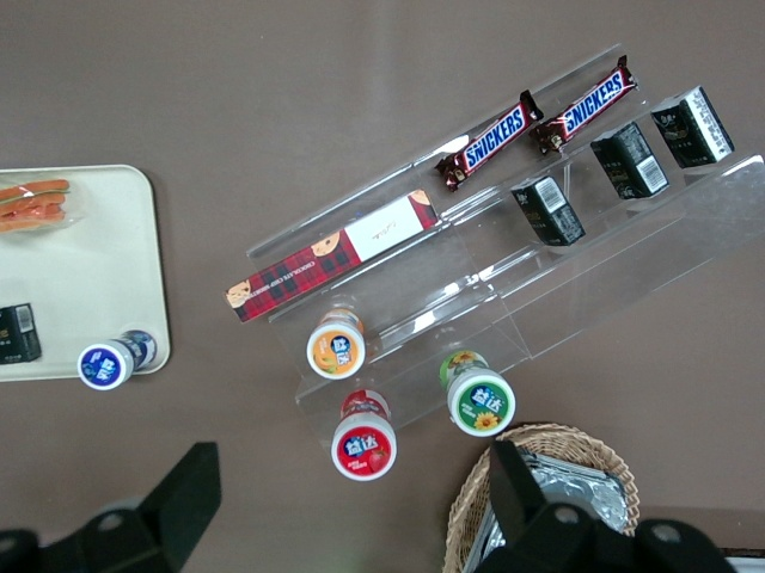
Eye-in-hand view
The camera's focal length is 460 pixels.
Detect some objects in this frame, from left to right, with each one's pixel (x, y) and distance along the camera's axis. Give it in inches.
- small black box: [19, 342]; 22.3 in
- white tray: [98, 277]; 23.1 in
- red plaid cookie box: [342, 251]; 18.9 in
- white bottle red lid: [363, 448]; 15.0 in
- wrapped chocolate candy bar: [456, 167]; 21.2 in
- small black box: [545, 207]; 17.6 in
- wrapped chocolate candy bar: [554, 134]; 21.1 in
- woven wicker basket: [564, 443]; 23.3 in
- small black box: [624, 153]; 17.5 in
- small black box: [689, 123]; 17.6 in

